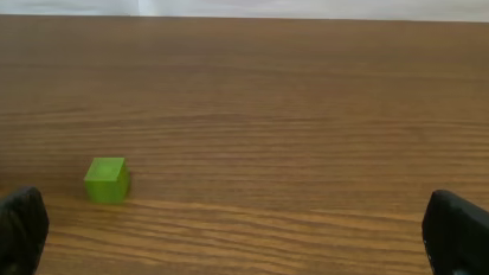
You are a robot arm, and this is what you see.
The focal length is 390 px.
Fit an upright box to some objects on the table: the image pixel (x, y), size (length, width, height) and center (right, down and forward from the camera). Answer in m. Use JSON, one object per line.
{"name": "green cube", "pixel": [107, 179], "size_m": [0.029, 0.024, 0.026], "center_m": [-0.112, 0.037, 0.324]}

